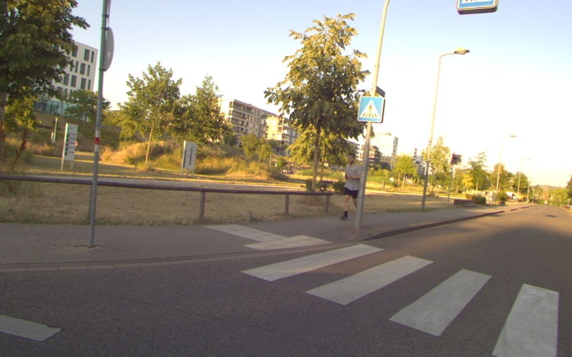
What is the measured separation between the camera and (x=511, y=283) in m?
7.43

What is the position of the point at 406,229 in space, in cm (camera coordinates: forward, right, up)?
(1212, 336, -137)

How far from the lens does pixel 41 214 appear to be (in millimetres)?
8111

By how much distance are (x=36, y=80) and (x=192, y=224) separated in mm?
5370

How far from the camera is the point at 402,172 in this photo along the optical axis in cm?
6537

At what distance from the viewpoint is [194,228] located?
8.77m

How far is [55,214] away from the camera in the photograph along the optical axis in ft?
27.8

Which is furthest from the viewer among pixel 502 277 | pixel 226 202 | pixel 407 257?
pixel 226 202

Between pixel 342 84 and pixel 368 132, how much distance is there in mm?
1835

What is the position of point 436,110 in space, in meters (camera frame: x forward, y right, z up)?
(20.15, 7.04, 3.08)

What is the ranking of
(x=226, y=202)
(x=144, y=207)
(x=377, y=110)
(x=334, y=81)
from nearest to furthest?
(x=377, y=110)
(x=144, y=207)
(x=226, y=202)
(x=334, y=81)

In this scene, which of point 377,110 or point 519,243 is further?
point 519,243

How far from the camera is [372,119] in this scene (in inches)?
416

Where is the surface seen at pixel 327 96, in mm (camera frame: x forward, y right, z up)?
(15113, 1475, 2795)

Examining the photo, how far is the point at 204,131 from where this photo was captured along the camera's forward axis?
1378 inches

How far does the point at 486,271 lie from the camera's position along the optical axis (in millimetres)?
8172

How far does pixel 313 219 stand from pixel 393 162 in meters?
64.4

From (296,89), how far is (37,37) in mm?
8212

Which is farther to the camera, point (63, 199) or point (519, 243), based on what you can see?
point (519, 243)

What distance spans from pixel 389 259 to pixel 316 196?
4513 millimetres

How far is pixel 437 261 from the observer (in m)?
8.53

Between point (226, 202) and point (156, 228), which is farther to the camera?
point (226, 202)

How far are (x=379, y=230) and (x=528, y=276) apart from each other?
3710mm
